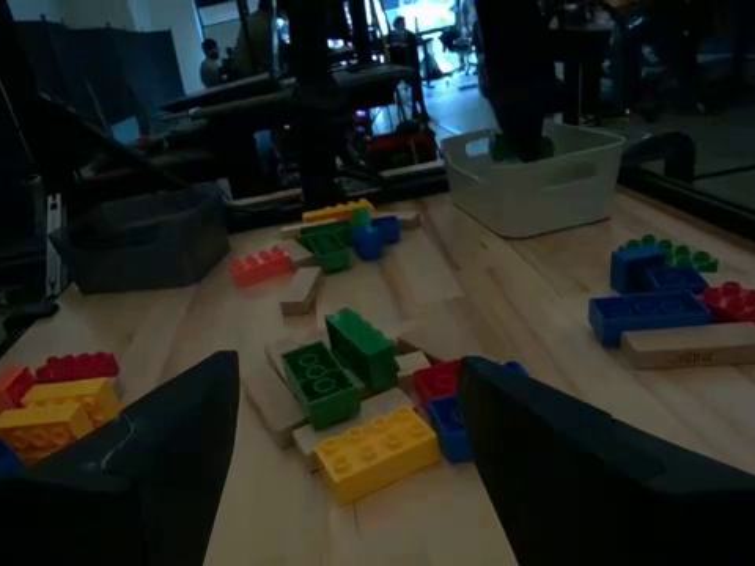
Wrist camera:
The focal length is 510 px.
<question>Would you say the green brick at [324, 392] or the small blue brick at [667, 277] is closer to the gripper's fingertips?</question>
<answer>The green brick</answer>
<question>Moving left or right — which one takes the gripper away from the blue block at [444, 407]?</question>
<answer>Left</answer>
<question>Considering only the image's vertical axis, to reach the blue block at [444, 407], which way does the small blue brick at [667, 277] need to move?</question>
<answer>Down</answer>
